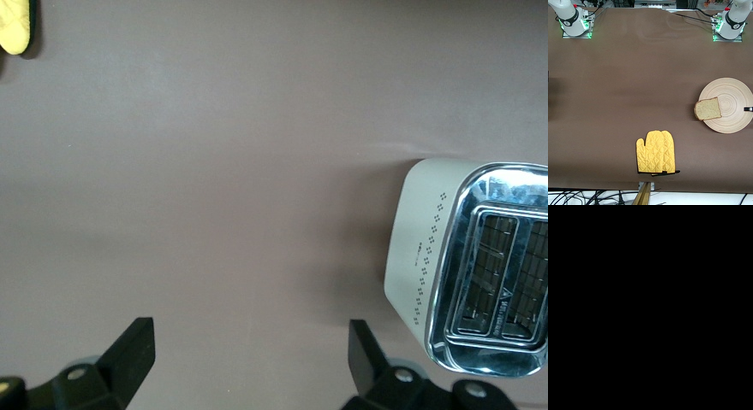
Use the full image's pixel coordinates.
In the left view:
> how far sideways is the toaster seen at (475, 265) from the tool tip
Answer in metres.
0.245 m right
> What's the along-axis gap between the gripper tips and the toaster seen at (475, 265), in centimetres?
21.4 cm
